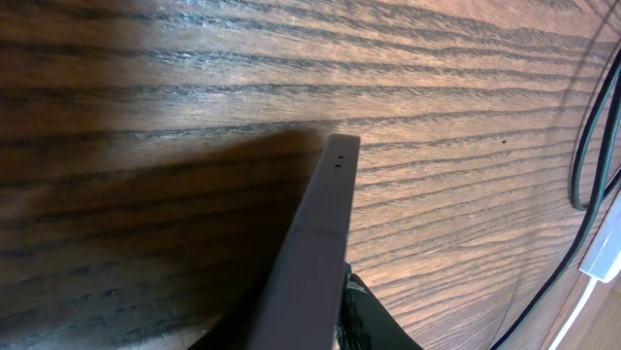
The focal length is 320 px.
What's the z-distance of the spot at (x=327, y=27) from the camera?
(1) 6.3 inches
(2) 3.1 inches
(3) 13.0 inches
(2)
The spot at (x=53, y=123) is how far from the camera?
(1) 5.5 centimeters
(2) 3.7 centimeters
(1)
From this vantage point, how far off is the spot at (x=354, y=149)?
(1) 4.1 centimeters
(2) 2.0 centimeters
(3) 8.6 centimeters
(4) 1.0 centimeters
(3)
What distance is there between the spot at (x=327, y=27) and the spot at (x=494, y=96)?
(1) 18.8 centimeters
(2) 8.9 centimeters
(2)
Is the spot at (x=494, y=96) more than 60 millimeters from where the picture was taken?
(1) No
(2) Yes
(2)
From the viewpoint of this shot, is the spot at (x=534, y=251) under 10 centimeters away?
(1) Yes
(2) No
(2)
